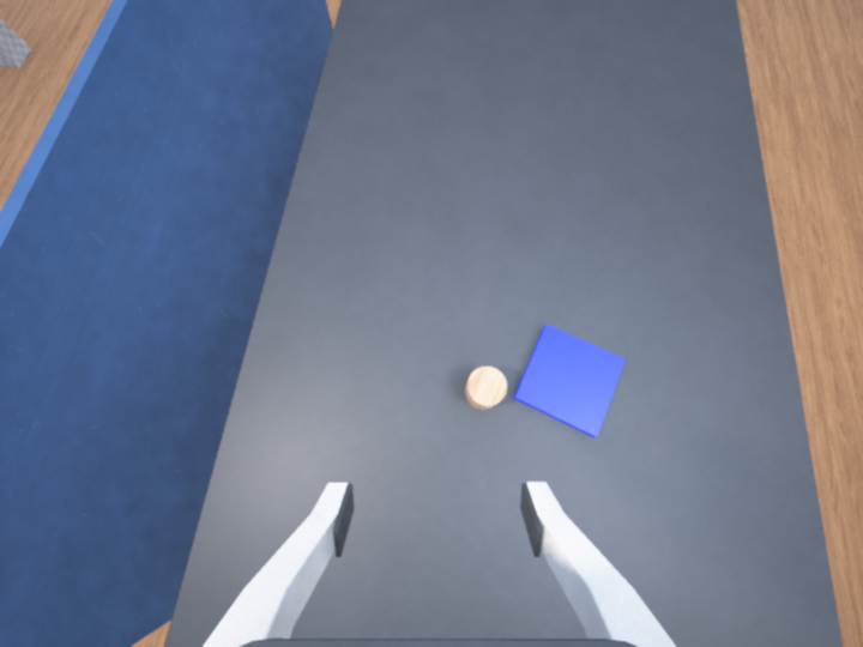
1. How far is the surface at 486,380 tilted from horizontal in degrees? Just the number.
0
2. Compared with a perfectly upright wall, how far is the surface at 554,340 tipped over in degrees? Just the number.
90
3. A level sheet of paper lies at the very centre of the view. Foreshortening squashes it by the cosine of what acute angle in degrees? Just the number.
18
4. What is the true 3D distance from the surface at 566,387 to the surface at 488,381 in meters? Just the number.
0.102
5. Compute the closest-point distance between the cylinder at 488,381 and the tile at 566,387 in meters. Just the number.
0.016
